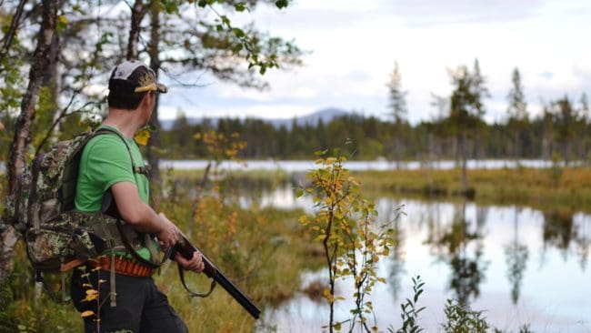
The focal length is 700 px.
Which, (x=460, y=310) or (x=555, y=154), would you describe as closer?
(x=460, y=310)

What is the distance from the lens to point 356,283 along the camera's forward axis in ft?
16.4

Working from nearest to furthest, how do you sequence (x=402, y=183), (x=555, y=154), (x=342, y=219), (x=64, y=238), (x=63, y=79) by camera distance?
(x=64, y=238), (x=342, y=219), (x=63, y=79), (x=555, y=154), (x=402, y=183)

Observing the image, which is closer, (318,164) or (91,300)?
(91,300)

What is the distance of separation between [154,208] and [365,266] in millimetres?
1928

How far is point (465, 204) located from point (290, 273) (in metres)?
24.4

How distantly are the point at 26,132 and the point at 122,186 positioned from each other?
2.86 metres

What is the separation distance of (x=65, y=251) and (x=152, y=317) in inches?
21.8

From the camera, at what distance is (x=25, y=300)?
7.30 m

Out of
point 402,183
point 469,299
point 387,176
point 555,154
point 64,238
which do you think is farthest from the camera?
point 387,176

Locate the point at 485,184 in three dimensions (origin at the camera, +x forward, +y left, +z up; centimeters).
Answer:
(4600, -1256, -117)

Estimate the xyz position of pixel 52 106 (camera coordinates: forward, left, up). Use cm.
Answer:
(746, 260, 64)

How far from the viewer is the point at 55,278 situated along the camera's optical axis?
23.7 ft

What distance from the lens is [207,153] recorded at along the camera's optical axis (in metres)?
14.6

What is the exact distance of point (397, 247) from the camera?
66.8 ft

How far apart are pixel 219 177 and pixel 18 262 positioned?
6.02m

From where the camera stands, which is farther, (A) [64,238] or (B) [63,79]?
(B) [63,79]

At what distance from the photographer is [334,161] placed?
4.86 metres

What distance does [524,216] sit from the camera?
95.7 ft

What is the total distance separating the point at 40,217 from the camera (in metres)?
3.35

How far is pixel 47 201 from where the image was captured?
333cm

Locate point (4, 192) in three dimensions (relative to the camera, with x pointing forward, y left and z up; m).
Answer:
(8.29, 3.46, -0.31)

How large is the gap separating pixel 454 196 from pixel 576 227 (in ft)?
57.4
